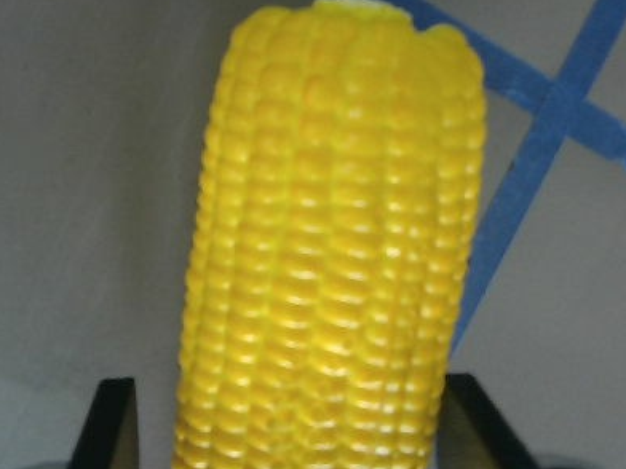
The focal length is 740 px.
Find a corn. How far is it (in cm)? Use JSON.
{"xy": [344, 141], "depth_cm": 12.0}
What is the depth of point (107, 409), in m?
0.14
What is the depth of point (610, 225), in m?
0.18
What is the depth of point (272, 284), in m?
0.12
